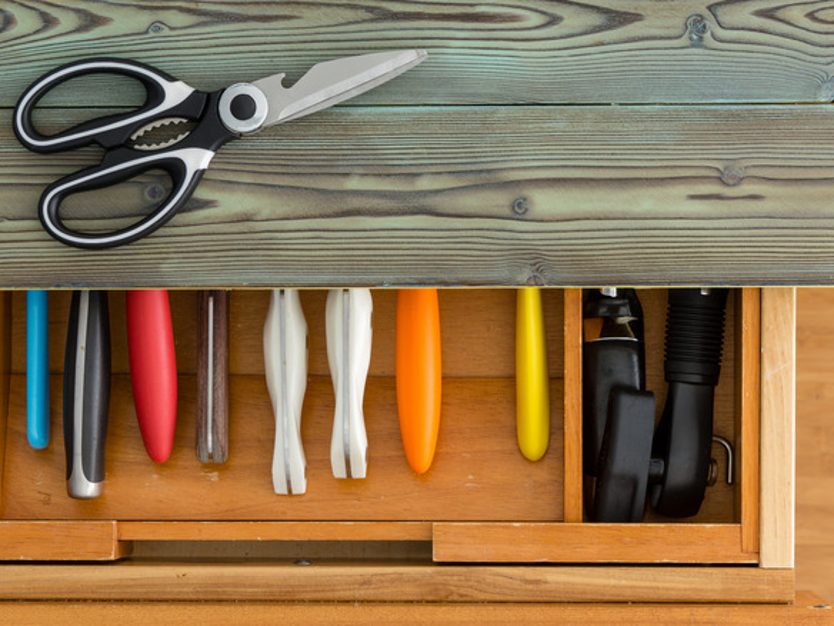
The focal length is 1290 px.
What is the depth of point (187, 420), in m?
0.793
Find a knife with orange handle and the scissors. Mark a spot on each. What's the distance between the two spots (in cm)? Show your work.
Knife with orange handle: at (419, 375), depth ≈ 76.6 cm
Scissors: at (189, 145), depth ≈ 63.7 cm
Gap in the image plane ≈ 15.6 cm
Depth gap = 76.6 - 63.7 = 12.9 cm
Total distance = sqrt(gap in the image plane^2 + depth gap^2) = sqrt(15.6^2 + 12.9^2) = 20.2 cm
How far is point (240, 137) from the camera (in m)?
0.643
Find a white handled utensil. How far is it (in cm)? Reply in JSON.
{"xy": [286, 388], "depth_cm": 77.0}
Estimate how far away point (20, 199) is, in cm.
64.3
